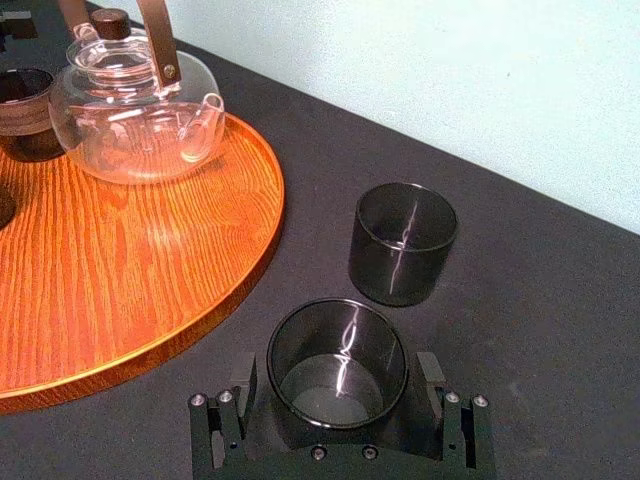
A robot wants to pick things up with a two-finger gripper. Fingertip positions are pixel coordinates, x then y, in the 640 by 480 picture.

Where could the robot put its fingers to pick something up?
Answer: [[338, 228], [463, 260]]

